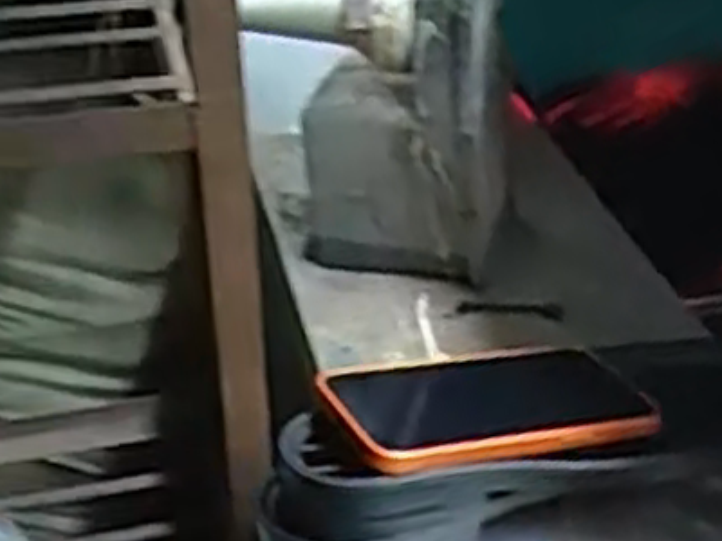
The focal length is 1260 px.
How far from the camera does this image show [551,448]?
59.7 cm

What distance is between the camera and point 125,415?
1095 mm

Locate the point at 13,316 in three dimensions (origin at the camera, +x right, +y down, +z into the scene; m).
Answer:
(-0.322, 0.043, 1.184)

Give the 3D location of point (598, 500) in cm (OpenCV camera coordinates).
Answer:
(11.5, 11.1, 60.6)

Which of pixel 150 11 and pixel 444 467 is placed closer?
pixel 444 467

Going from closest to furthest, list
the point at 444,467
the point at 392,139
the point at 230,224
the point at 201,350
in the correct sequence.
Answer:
the point at 444,467 < the point at 230,224 < the point at 392,139 < the point at 201,350

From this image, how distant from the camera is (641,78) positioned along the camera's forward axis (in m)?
1.157

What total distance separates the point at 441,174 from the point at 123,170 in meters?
0.372

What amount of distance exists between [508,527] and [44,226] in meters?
0.664

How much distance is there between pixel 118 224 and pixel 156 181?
3.31 inches

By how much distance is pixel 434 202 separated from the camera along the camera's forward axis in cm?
78.9

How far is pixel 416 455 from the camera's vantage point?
1.866 ft

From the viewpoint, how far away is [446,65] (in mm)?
746

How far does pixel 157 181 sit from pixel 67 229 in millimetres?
135

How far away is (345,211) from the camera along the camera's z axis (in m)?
0.840

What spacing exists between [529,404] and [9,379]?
68.2 cm

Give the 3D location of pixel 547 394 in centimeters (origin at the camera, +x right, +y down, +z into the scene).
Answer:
(10.2, 6.8, 68.8)

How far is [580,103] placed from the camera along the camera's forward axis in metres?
1.101

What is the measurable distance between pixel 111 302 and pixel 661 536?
676 mm

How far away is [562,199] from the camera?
0.946 meters

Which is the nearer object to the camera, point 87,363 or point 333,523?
point 333,523

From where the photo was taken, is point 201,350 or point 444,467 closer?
point 444,467

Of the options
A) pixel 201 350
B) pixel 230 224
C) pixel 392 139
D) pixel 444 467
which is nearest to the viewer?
pixel 444 467
